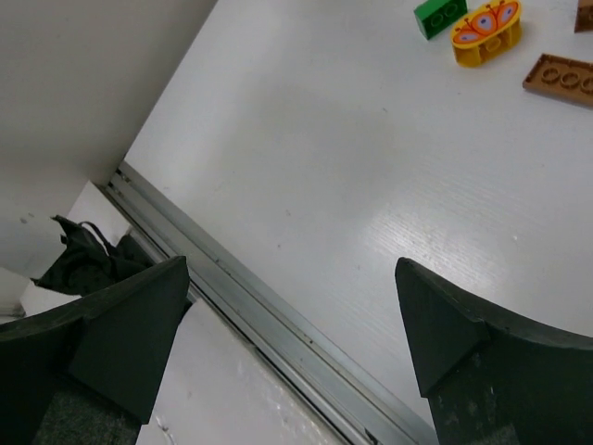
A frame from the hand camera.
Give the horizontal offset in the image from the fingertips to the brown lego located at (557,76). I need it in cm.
22.4 cm right

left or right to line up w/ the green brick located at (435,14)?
right

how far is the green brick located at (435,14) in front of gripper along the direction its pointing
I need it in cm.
about 32.9 cm

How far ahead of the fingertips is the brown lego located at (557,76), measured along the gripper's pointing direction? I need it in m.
about 0.217 m

